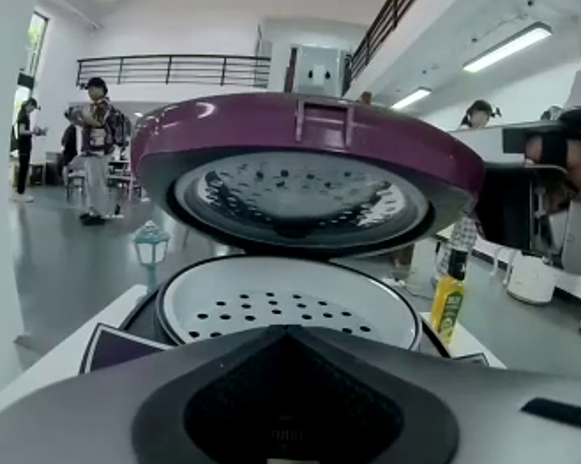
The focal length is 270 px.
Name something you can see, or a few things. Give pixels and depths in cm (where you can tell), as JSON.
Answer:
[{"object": "tray", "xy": [283, 306]}, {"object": "lid", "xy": [316, 131], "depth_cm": 13.2}]

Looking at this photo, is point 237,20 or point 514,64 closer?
point 514,64

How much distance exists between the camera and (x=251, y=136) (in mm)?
128

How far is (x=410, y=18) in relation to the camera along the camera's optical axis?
7.577 ft

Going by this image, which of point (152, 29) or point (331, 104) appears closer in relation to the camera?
point (331, 104)

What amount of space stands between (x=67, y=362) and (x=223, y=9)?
7.74 meters

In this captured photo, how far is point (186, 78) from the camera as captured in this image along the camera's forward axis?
567.0 cm

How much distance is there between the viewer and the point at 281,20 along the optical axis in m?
5.61

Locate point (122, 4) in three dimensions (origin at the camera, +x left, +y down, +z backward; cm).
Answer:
(456.5, -605.5, -488.0)

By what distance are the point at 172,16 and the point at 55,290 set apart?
714.9cm

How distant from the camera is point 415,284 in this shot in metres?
2.26

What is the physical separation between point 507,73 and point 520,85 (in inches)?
11.09

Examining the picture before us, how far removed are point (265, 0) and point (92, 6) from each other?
4843 millimetres

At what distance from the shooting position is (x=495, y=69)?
100.68 inches

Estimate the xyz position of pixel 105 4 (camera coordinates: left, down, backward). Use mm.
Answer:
(5068, -6055, -4721)

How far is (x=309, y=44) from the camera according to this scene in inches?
241.48

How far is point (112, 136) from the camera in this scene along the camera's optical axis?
2.54 meters

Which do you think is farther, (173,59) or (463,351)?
(173,59)
